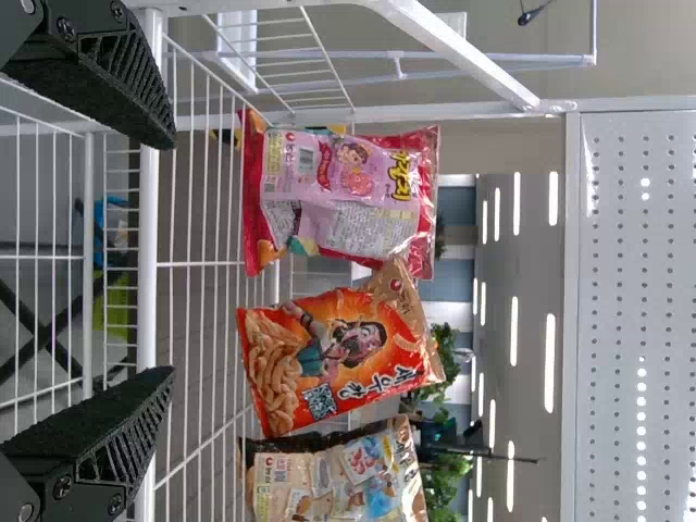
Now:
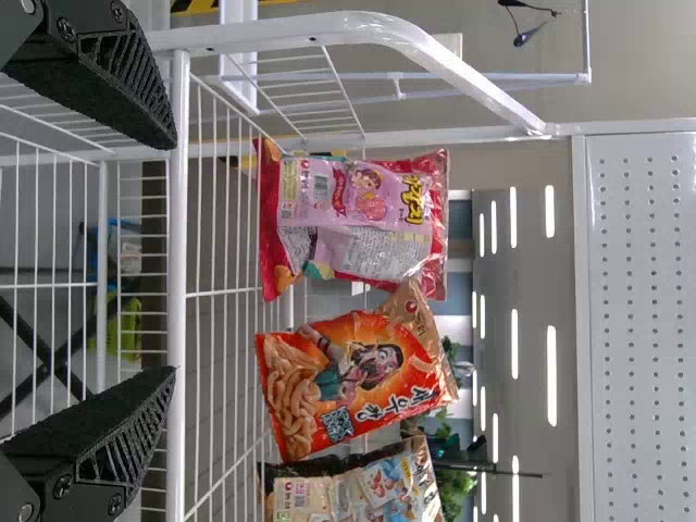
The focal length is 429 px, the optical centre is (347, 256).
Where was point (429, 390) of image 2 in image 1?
[412, 370]
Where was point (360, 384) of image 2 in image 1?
[342, 361]
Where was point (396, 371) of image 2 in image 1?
[379, 349]
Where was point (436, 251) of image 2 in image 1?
[423, 229]
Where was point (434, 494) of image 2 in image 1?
[415, 472]
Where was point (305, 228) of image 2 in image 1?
[288, 202]
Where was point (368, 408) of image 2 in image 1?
[350, 386]
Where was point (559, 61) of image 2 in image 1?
[565, 42]
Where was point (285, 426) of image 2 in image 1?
[267, 402]
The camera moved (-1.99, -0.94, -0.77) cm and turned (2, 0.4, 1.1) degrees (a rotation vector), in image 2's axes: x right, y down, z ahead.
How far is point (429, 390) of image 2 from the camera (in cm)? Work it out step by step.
Match in image 1: (412, 370)
Lens distortion: small
With the camera's turn undone = (412, 370) rotated by (-2, -0.4, -1.1) degrees = (412, 385)
Shift in x = 412 - 429 = -17 px
Pixels from centre = 412 - 347 = 65 px
Depth = (focal length * move right - pixels from centre * move ahead) / shift = (429 * (-1.99) - 65 * (-0.77)) / (-17) = (-853.71 - (-50.05)) / (-17) = -803.66 / (-17) = 47.3 cm
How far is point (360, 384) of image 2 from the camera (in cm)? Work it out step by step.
Match in image 1: (342, 361)
Lens distortion: small
With the camera's turn undone = (342, 361) rotated by (-2, -0.4, -1.1) degrees = (341, 377)
Shift in x = 341 - 360 = -19 px
Pixels from centre = 341 - 347 = -6 px
Depth = (focal length * move right - pixels from centre * move ahead) / shift = (429 * (-1.99) - (-6) * (-0.77)) / (-19) = (-853.71 - 4.62) / (-19) = -858.33 / (-19) = 45.2 cm
